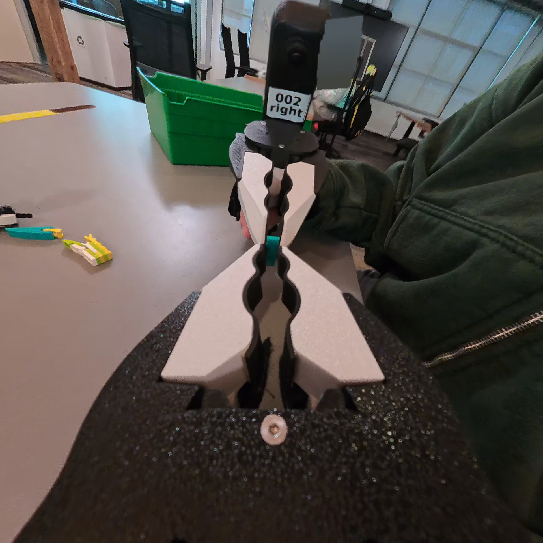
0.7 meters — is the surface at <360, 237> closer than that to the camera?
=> yep
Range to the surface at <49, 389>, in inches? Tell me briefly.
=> The depth of the surface at <49, 389> is 5 inches.
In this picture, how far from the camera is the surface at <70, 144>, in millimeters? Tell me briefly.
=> Along the camera's viewing axis, the surface at <70, 144> is 367 millimeters out.
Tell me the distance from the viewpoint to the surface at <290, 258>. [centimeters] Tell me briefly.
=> Along the camera's viewing axis, the surface at <290, 258> is 12 centimeters out.
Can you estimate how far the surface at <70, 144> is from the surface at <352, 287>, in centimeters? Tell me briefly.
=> The distance of the surface at <352, 287> from the surface at <70, 144> is about 49 centimeters.
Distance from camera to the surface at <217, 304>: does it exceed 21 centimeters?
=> nope
